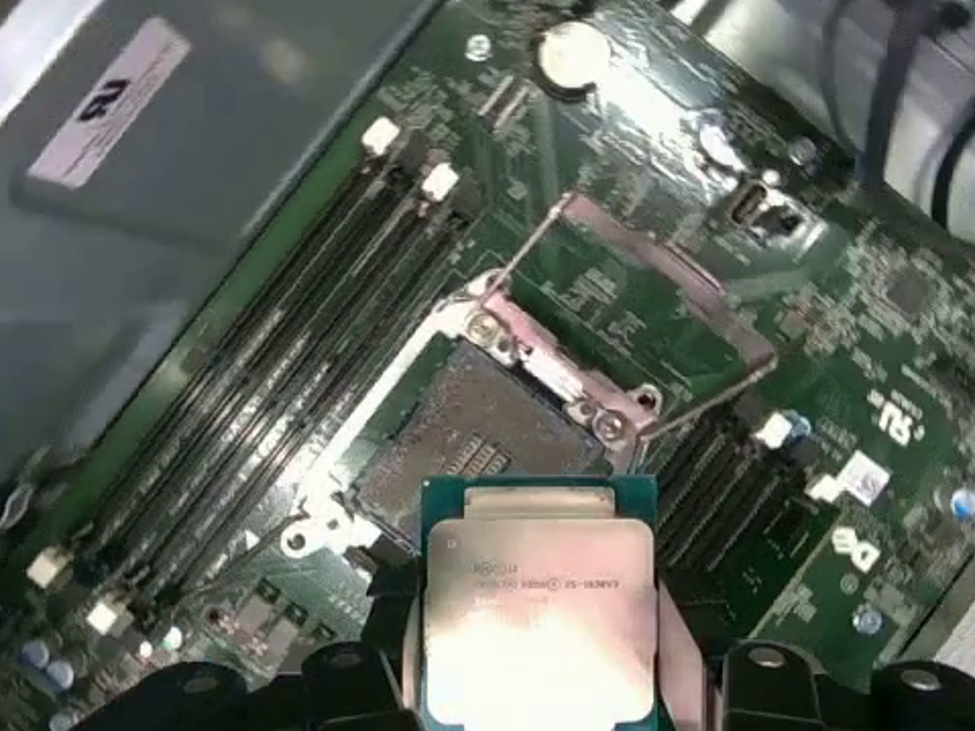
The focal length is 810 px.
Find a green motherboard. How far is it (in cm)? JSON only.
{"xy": [855, 436], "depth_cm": 24.1}
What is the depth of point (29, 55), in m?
0.087
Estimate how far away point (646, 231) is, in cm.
24.0
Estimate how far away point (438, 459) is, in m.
0.233
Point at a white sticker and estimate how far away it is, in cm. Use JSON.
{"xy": [141, 70], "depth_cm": 12.5}
